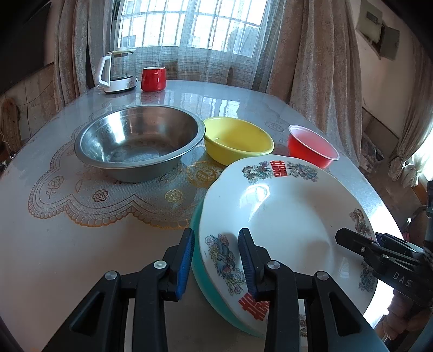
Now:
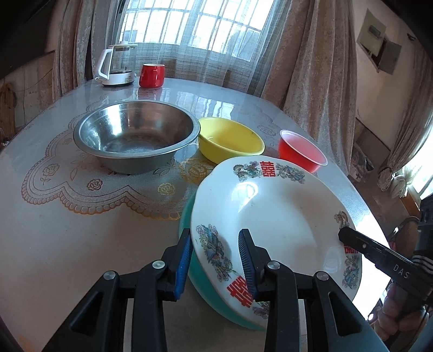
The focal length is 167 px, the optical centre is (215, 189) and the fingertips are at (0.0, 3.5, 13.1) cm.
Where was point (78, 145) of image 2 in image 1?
[79, 158]
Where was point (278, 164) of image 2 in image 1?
[289, 163]
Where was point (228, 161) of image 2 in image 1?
[237, 163]
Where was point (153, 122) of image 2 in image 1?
[156, 127]
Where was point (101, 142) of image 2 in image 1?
[104, 151]
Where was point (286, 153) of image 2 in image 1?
[297, 149]
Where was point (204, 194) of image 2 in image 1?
[212, 200]
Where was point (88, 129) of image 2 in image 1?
[89, 140]
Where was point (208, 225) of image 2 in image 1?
[218, 234]
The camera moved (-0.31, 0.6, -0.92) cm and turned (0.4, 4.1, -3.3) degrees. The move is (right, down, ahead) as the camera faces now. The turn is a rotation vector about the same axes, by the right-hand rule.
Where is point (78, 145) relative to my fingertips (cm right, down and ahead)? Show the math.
In image 1: (79, 158)
Lens distortion: too large to triangulate
Depth ≈ 12.8 cm
Right of the camera ≈ -14.7 cm
Down from the camera ≈ -4.6 cm
Offset = (right, down, depth) - fingertips = (-14.7, -4.6, 12.8) - (0.0, 3.5, 13.1) = (-14.7, -8.1, -0.3) cm
Between the fingers? no
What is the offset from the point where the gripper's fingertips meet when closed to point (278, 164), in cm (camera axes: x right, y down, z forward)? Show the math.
In image 1: (289, 163)
Lens distortion: small
Without the rotation = (289, 163) rotated by (-0.4, -4.1, 3.3) degrees = (276, 169)
Shift in y = 169 - 164 = 5 px, too small to triangulate
Depth ≈ 20.2 cm
Right of the camera ≈ 8.1 cm
Down from the camera ≈ -3.1 cm
Offset = (right, down, depth) - fingertips = (8.1, -3.1, 20.2) - (0.0, 3.5, 13.1) = (8.1, -6.6, 7.1) cm
Between the fingers? no
